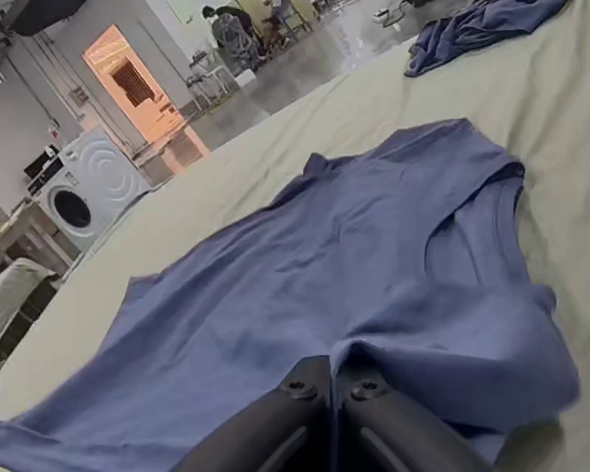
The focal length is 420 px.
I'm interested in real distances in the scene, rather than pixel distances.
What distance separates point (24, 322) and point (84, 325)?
56.01 inches

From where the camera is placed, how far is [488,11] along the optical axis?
24.52 inches

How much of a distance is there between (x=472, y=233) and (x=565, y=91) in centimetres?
25.2

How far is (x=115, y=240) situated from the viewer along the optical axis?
116.7 cm

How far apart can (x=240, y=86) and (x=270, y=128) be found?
18.599 feet

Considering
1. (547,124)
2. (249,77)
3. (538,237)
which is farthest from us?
(249,77)

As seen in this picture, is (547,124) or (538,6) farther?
(538,6)

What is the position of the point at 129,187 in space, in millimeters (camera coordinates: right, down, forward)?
(-1325, -367, 3182)

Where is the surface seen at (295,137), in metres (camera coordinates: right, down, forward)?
(-0.001, -0.207, 0.860)

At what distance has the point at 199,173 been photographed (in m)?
1.15

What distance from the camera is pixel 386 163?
46.4 centimetres

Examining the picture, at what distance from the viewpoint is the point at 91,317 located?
788mm

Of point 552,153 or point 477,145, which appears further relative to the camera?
point 477,145

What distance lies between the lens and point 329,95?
3.173 feet

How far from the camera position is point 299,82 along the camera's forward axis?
4110mm

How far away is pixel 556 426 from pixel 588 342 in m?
0.06

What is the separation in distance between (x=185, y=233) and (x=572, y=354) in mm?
706

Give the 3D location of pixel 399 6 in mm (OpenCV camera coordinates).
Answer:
(1075, -2406, 3866)

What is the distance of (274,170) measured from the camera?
0.77m

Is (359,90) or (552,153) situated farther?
(359,90)

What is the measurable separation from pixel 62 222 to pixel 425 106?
3.19 meters

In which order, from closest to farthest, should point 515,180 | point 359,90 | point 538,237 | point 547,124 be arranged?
point 538,237 < point 515,180 < point 547,124 < point 359,90

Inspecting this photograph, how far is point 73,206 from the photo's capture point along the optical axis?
9.707 feet
